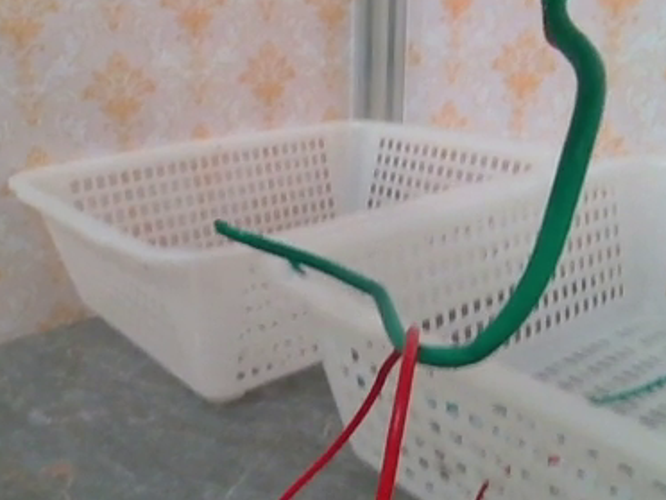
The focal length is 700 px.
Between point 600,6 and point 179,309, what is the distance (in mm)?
386

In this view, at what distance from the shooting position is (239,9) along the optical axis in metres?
0.590

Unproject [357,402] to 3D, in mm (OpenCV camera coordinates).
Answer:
(10, 67, 307)

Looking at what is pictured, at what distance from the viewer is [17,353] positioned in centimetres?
44.9

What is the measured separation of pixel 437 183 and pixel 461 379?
1.344 ft

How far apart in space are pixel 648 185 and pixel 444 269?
7.69 inches

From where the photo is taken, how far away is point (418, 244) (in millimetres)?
373

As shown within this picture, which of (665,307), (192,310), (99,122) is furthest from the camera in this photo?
(99,122)

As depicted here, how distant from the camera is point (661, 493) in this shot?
0.582ft

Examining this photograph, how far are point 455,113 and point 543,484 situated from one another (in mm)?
472

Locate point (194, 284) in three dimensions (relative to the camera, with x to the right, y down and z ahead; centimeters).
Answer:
(-6.5, 1.6, 32.5)

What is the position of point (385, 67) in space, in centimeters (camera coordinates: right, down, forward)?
(4.8, -17.0, 67.7)

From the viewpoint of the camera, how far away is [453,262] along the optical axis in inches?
15.42

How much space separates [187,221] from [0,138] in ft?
0.519

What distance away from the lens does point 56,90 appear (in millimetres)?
503

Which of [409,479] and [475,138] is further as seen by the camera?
[475,138]

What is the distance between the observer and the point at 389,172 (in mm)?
653

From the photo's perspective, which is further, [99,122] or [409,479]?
[99,122]

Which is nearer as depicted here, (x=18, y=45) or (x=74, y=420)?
(x=74, y=420)

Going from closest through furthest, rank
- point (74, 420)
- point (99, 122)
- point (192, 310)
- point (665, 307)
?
point (192, 310)
point (74, 420)
point (665, 307)
point (99, 122)

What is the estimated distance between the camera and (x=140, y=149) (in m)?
0.559

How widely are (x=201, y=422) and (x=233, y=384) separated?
0.027 metres

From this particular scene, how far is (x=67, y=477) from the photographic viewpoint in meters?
0.325
